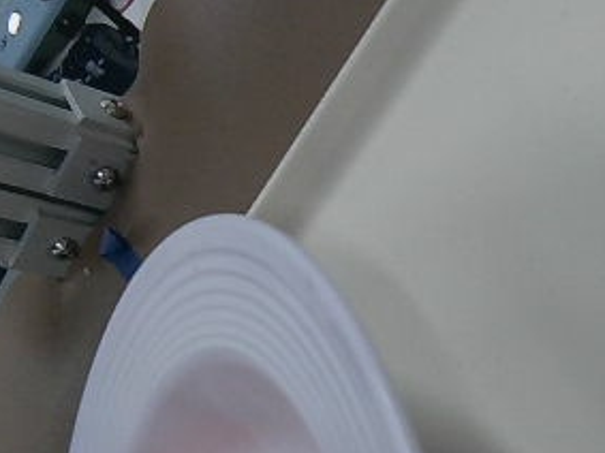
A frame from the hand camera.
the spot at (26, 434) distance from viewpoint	0.384 metres
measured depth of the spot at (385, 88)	0.266 metres
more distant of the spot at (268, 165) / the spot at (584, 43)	the spot at (268, 165)
